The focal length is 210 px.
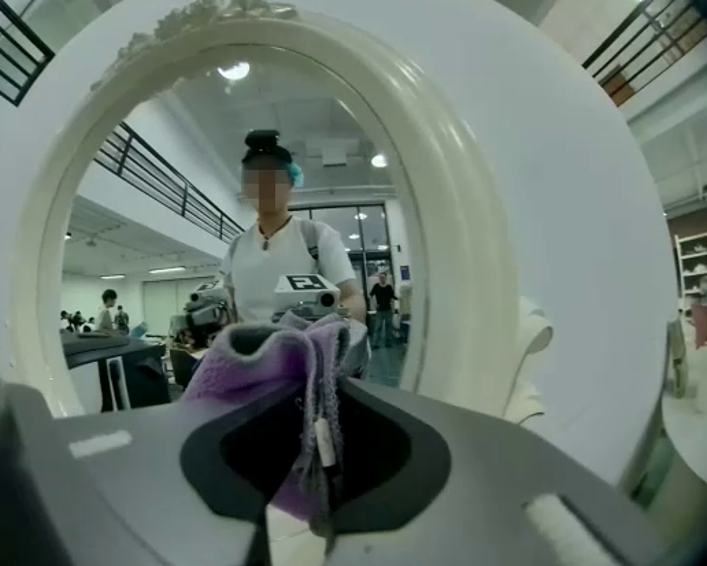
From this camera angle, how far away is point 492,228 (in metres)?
0.123

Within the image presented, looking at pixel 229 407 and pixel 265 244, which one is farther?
pixel 265 244

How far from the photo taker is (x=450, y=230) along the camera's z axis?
12.7 centimetres

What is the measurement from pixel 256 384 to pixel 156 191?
4.047 m

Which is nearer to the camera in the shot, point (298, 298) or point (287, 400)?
point (287, 400)

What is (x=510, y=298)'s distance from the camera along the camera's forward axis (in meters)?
0.119

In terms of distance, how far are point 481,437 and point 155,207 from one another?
3.933m

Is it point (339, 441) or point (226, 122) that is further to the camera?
point (226, 122)

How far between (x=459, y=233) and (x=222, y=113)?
16.454ft

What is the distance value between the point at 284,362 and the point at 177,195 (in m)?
4.421

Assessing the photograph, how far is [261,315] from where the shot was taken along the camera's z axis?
1.987 feet

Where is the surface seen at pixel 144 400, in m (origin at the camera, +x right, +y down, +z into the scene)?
(-0.899, 0.541, 0.569)

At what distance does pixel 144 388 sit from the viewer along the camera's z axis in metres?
0.579

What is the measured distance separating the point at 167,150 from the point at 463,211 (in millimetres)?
4463

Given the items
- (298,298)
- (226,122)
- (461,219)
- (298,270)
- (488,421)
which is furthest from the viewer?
(226,122)

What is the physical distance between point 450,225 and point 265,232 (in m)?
0.624

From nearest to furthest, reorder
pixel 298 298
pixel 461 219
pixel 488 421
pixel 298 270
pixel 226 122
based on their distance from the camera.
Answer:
pixel 488 421, pixel 461 219, pixel 298 298, pixel 298 270, pixel 226 122

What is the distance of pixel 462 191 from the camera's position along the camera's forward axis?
122 mm

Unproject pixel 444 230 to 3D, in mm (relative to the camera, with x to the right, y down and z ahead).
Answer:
(59, -33, 129)

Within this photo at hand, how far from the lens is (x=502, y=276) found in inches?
4.76

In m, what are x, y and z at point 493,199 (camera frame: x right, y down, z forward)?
(0.097, -0.056, 0.125)

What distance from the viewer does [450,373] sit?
4.93 inches

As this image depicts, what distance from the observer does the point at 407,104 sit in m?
0.121
